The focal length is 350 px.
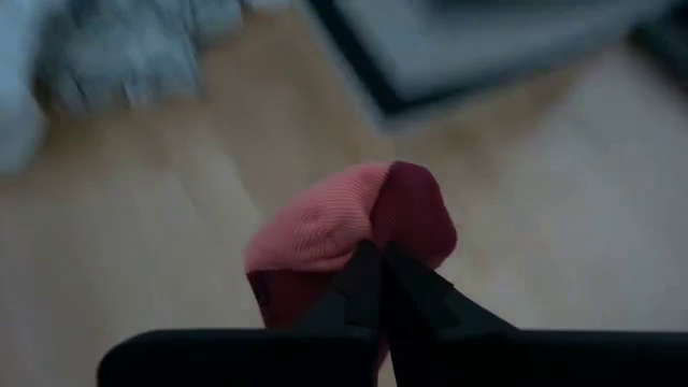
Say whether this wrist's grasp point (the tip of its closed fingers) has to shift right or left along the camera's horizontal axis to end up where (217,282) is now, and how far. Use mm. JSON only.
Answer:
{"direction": "left", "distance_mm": 109}

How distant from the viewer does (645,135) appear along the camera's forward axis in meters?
0.357

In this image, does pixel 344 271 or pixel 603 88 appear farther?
pixel 603 88

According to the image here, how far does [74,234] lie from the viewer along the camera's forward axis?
265mm

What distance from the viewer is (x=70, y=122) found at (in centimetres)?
29.8

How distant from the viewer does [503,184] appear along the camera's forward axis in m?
0.321

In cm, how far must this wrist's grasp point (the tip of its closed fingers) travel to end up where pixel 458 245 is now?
20.5

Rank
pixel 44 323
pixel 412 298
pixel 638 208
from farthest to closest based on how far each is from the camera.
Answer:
1. pixel 638 208
2. pixel 44 323
3. pixel 412 298

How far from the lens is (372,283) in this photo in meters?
0.075

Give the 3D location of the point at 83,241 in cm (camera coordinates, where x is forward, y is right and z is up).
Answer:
(26.4, -20.2, -3.5)

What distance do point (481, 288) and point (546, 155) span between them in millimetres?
153

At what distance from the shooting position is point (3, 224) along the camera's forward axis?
26.3 centimetres

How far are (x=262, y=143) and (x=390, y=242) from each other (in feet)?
0.759

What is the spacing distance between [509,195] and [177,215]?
0.288 meters

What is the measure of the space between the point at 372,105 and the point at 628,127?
27.3cm

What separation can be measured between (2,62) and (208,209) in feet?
0.563

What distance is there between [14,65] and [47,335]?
19.5 cm

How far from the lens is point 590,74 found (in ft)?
1.244

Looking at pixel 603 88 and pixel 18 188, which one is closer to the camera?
pixel 18 188

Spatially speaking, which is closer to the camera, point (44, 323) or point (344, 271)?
point (344, 271)

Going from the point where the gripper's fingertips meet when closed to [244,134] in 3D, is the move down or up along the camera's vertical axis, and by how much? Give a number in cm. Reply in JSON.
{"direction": "up", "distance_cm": 7.3}

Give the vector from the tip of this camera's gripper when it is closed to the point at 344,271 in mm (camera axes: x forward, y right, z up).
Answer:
(-28, -11, 1)

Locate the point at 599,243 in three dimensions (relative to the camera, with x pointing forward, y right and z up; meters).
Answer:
(0.308, 0.226, -0.043)

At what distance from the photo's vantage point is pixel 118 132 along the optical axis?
0.299 m

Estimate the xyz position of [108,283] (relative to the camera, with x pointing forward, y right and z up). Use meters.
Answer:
(0.256, -0.177, -0.065)

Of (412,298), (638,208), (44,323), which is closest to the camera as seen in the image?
(412,298)

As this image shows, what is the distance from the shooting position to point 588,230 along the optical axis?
31.2 cm
